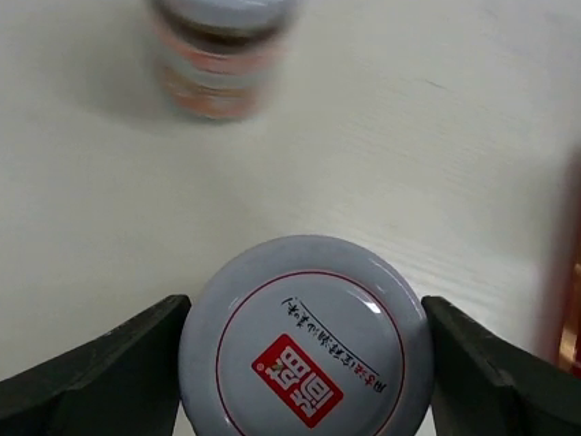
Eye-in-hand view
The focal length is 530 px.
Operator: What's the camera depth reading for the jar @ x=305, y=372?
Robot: Its depth is about 11.7 cm.
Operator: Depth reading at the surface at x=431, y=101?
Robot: It's about 30.2 cm away.
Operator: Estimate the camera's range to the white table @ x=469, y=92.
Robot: I'd say 30.8 cm.
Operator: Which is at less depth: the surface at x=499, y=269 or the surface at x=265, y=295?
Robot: Looks like the surface at x=265, y=295.
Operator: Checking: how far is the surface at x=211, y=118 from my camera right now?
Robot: It's about 26.8 cm away.
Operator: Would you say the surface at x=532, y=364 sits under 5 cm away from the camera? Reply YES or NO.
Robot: NO
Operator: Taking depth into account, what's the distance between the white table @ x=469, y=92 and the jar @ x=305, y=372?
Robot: 24.1 cm or so.
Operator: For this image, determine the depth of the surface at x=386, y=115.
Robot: It's roughly 29.4 cm from the lens.
